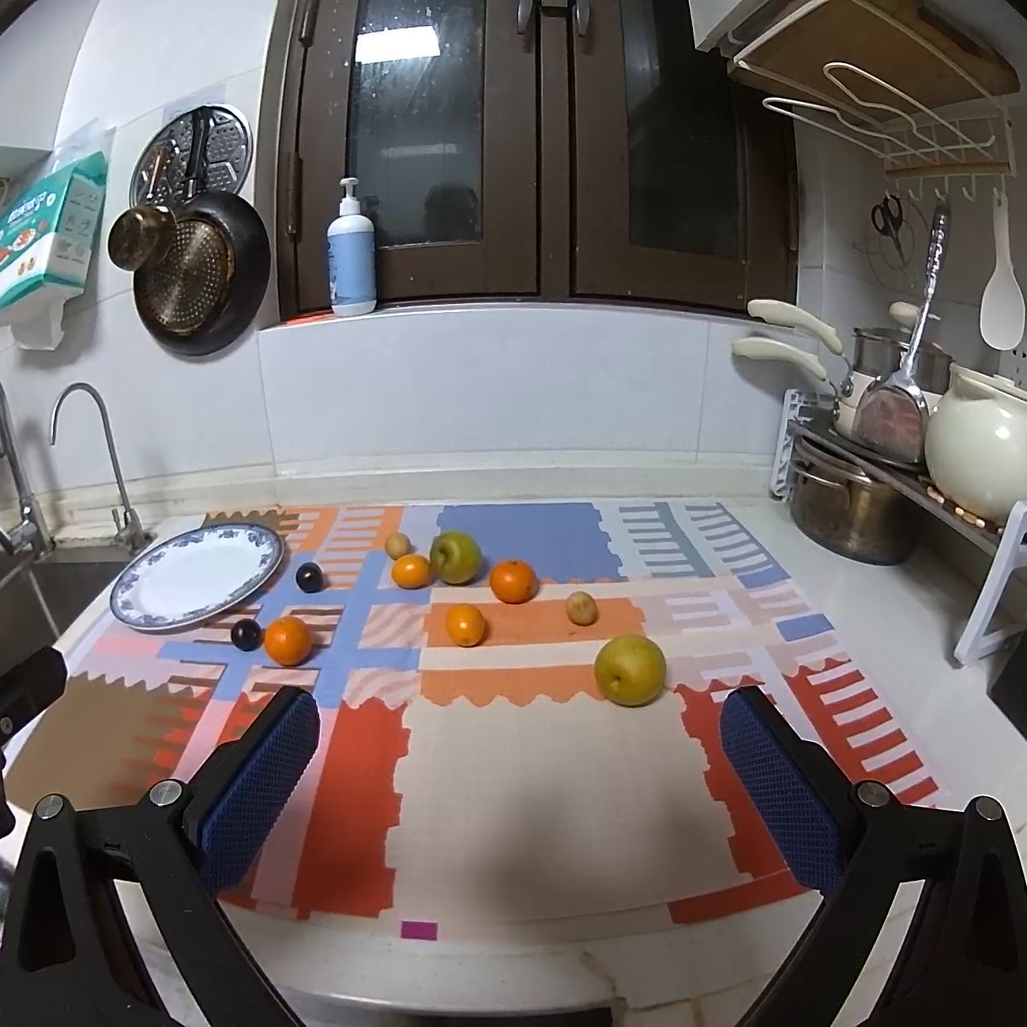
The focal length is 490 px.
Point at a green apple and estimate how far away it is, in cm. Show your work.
Position in the image: (629, 664)
Edges: (594, 670), (665, 670)
Span in pixels = 665 - 594 = 71 px
Actual span ≈ 4.7 cm
Distance from the camera = focal length × actual span / span in pixels = 490 × 4.7 / 71 = 32.4 cm
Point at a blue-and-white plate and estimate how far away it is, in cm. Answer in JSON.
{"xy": [203, 572], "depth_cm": 45.8}
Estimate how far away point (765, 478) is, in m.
0.64
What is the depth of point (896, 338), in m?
0.40
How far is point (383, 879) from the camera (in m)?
0.20
